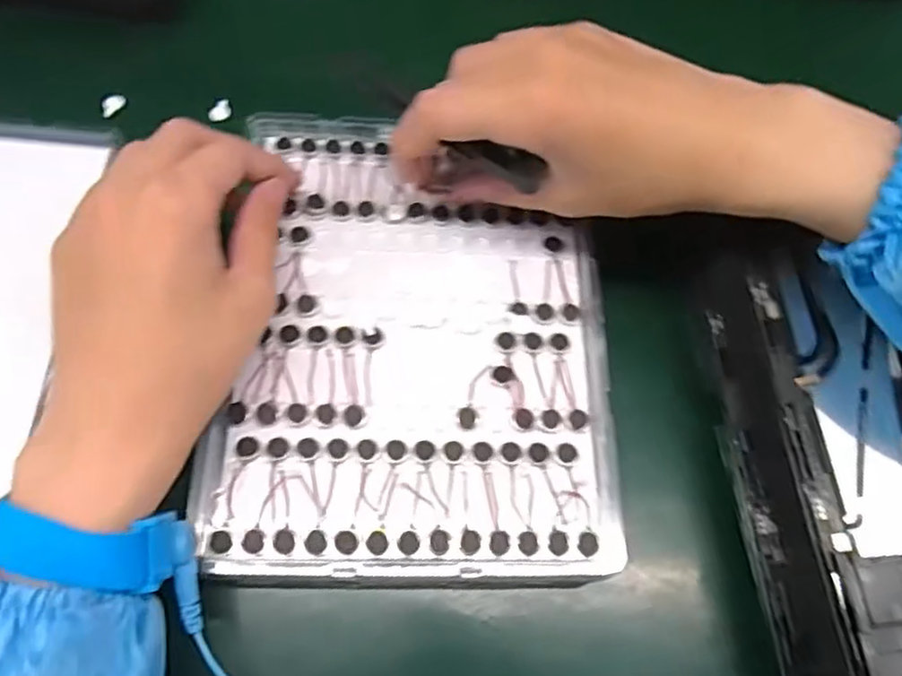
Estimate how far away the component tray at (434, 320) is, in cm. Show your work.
Endpoints: (387, 120), (387, 582)
Real size ≈ 20.6 cm
Size in the image = 582 - 120 = 462 px
Focal length ≈ 670 px
Distance from the camera = focal length × real size / size in the image = 670 × 20.6 / 462 = 29.9 cm
